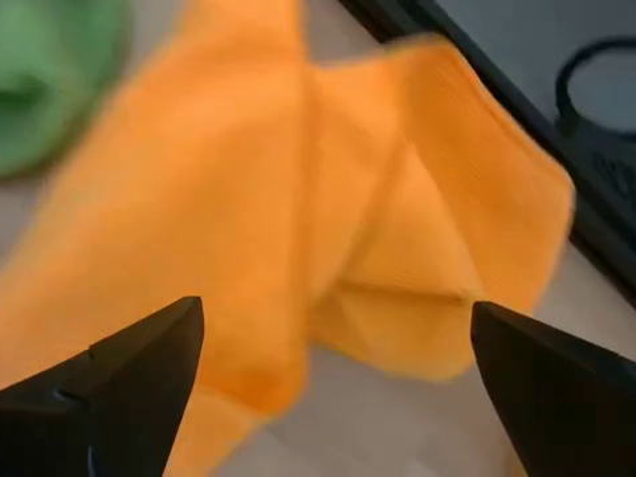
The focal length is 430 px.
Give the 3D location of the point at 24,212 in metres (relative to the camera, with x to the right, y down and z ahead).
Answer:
(-0.117, -0.010, 0.166)

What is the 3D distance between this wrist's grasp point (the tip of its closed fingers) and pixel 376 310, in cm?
5.6

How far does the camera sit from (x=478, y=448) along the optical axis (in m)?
0.192

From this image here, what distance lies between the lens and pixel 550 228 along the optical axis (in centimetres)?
16.4

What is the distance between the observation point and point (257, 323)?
14.9cm

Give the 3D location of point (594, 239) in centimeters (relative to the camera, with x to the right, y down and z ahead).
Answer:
(12.3, 0.0, 19.5)

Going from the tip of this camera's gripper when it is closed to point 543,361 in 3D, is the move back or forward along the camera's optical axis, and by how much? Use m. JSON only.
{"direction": "back", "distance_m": 0.028}

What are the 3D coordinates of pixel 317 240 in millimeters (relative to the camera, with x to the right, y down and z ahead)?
(0, 1, 155)

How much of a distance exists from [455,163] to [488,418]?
11.5 cm

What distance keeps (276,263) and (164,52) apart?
0.087m

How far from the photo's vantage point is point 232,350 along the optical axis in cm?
14.8

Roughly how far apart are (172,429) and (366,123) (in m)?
0.120

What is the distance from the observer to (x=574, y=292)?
202mm

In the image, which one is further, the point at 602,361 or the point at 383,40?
the point at 383,40

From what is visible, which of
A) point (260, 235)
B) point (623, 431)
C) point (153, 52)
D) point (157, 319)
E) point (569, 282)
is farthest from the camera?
point (569, 282)

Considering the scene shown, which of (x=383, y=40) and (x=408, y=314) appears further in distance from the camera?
(x=383, y=40)

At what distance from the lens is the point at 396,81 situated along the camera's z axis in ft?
0.539

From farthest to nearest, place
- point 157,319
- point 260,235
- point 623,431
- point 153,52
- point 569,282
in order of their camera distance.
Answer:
point 569,282
point 153,52
point 260,235
point 157,319
point 623,431

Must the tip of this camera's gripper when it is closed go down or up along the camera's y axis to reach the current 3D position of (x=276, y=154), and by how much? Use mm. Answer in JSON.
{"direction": "up", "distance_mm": 49}

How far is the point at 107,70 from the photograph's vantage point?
0.167m

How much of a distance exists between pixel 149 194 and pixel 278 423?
0.108m

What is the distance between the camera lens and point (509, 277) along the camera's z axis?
16.3 cm

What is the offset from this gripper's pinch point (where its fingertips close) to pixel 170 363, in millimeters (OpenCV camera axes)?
(-35, 6, -26)

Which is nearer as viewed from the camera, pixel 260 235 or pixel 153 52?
pixel 260 235

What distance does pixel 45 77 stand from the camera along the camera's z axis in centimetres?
13.4

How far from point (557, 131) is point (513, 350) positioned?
13.4 cm

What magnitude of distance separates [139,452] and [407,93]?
0.145m
